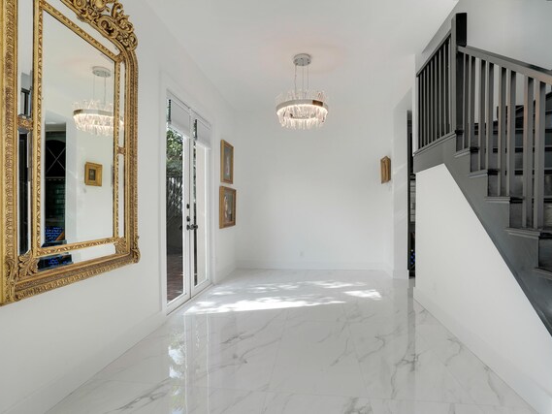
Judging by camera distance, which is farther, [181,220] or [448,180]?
[181,220]

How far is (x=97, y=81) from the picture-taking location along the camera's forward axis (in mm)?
2384

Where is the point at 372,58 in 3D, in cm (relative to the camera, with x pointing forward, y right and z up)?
(405, 122, 189)

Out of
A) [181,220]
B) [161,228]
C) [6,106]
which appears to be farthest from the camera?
[181,220]

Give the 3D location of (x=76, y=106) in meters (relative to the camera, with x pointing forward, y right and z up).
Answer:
(2.18, -1.34, 0.68)

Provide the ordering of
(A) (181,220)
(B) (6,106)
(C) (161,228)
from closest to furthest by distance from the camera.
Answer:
(B) (6,106)
(C) (161,228)
(A) (181,220)

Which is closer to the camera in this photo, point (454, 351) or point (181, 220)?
point (454, 351)

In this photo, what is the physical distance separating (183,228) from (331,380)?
106 inches

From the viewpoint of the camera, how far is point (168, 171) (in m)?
3.88

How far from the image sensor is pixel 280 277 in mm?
5534

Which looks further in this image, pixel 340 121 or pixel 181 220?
pixel 340 121

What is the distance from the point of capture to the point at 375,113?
238 inches

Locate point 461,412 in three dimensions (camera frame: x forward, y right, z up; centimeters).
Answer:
(187, 109, -121)

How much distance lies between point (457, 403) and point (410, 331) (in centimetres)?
118

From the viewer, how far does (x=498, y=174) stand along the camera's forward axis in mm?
2067

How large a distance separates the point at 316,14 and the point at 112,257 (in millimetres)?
2901

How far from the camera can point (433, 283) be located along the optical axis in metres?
3.55

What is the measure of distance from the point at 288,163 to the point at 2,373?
5188mm

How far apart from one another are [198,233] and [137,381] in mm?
2562

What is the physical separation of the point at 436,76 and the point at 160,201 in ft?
10.1

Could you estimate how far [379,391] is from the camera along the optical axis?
210cm

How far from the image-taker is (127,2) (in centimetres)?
276

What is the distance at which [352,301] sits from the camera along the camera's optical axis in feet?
13.7
